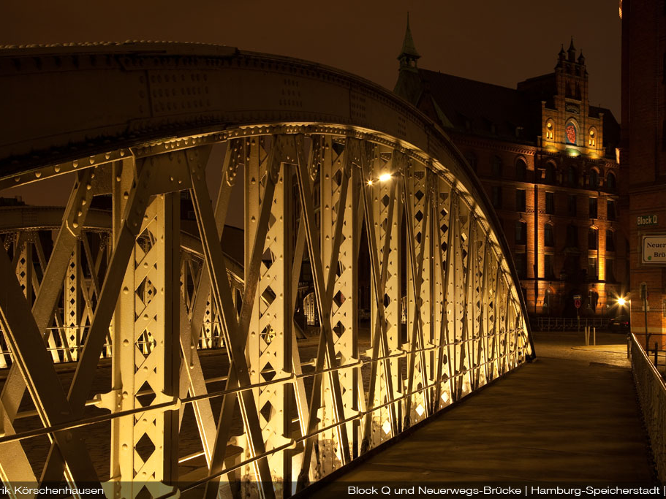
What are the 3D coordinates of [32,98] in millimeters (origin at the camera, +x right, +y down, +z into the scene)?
(-1643, -824, 4319)

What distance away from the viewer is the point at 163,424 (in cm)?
560

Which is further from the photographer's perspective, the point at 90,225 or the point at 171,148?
the point at 90,225

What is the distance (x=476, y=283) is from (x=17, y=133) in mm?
13774

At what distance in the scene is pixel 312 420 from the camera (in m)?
7.94

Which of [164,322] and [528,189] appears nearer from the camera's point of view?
[164,322]

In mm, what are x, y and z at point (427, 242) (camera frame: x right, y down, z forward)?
(1479, -103, 12254)

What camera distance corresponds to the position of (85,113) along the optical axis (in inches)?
183

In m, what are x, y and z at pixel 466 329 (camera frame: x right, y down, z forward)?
(2.64, 1.58, 15.38)

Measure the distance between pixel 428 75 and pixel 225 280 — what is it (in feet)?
216

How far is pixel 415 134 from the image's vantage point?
11.4m

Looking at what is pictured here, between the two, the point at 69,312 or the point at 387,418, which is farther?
the point at 69,312

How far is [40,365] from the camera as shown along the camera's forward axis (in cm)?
444

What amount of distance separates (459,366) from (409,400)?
3.79 m

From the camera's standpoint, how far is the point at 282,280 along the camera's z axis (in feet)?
24.7

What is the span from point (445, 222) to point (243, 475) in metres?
7.82

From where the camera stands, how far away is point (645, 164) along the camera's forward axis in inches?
1425

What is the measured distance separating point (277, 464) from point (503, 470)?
3124 mm

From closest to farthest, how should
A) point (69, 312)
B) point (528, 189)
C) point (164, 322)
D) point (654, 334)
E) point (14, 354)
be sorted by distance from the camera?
point (14, 354) < point (164, 322) < point (69, 312) < point (654, 334) < point (528, 189)

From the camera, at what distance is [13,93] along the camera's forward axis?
13.8 ft

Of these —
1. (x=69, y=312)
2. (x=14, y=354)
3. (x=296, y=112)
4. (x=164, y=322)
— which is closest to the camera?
(x=14, y=354)

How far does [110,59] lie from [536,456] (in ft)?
25.3

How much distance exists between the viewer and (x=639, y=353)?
51.6ft
